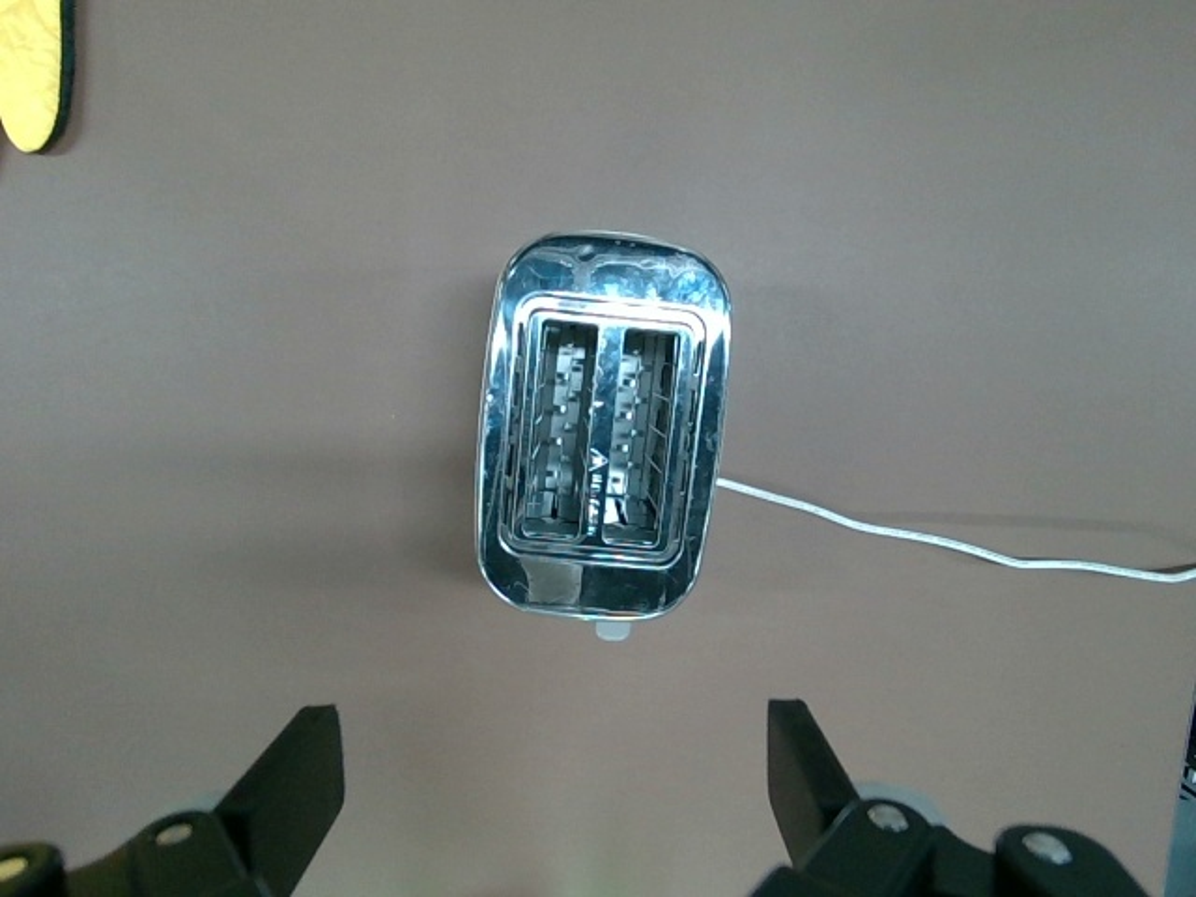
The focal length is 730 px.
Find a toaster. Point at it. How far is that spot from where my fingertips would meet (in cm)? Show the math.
Where the fingertips would meet: pixel (554, 714), depth ≈ 16.4 cm
Toaster: pixel (602, 449), depth ≈ 46.2 cm
Forward = object depth - fingertip depth = 46.2 - 16.4 = 29.8 cm
Right of the fingertips ≈ 1.1 cm
Down from the fingertips ≈ -6.1 cm
Total distance = sqrt(forward^2 + right^2 + down^2) = sqrt(29.8^2 + 1.1^2 + (-6.1)^2) = 30.4 cm
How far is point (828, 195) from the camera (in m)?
0.62
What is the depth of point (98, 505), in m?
0.63
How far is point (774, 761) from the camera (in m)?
0.16
